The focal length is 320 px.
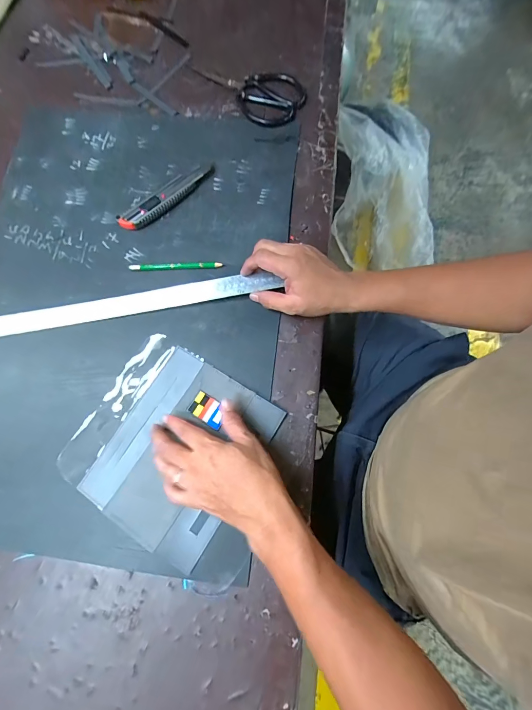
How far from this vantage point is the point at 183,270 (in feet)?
1.539

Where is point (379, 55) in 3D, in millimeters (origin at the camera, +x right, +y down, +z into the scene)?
(612, -1623, 1765)

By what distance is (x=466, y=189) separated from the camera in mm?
1440

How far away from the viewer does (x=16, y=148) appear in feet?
1.810

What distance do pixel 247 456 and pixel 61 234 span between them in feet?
1.483

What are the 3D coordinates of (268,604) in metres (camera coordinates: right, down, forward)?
(0.002, 0.287, 0.367)

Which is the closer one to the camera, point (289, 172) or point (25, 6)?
point (289, 172)

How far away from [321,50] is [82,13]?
0.480 meters

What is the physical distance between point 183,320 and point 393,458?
0.319m

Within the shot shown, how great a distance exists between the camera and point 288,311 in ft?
1.406

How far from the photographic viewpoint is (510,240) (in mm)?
1410

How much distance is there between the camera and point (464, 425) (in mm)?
299

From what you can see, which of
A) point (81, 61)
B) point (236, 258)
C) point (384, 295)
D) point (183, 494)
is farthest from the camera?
point (81, 61)

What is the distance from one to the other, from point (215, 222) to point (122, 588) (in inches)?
19.64

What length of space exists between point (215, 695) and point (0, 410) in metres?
0.430

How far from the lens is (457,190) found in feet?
4.698

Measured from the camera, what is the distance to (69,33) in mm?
625

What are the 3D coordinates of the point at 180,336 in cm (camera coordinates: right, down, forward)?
(-11.9, -2.5, 44.7)

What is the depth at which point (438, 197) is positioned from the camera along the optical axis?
1.388 metres

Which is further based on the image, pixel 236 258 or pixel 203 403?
pixel 236 258

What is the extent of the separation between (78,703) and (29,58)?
1021 millimetres

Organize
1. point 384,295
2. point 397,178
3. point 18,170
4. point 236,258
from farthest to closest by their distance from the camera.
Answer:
point 397,178 > point 18,170 > point 236,258 > point 384,295

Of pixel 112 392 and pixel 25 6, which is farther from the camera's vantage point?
pixel 25 6
